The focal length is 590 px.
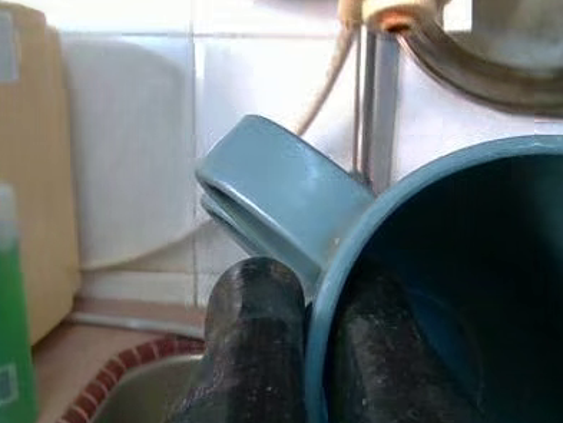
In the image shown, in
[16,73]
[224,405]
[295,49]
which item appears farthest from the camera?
[295,49]

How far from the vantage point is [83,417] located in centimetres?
41.4

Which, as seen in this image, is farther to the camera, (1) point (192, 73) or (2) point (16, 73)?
(1) point (192, 73)

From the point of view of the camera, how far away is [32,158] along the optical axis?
0.461 m

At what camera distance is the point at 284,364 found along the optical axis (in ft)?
0.224

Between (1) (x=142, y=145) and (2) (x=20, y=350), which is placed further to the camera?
(1) (x=142, y=145)

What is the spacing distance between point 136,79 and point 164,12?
67 millimetres

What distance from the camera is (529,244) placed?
0.124 m

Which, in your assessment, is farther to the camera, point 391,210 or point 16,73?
point 16,73

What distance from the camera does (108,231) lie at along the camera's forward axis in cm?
59.2

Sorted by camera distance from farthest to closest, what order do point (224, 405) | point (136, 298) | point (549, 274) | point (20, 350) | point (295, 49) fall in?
point (136, 298) → point (295, 49) → point (20, 350) → point (549, 274) → point (224, 405)

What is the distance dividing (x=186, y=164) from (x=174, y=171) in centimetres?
1.5

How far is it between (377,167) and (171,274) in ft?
0.780

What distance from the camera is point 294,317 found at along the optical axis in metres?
0.080

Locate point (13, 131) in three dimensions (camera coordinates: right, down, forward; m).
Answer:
(-0.201, -0.060, 0.428)

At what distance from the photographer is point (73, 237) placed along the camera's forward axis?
55.9cm

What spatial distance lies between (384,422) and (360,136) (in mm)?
474

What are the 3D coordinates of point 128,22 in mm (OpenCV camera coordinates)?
(-145, -178, 548)

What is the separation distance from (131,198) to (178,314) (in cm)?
12.8

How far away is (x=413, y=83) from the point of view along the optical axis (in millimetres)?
536

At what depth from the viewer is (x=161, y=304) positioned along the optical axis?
59.9cm

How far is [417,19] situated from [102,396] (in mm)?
356

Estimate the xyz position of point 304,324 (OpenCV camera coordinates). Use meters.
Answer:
(0.003, 0.016, 0.082)
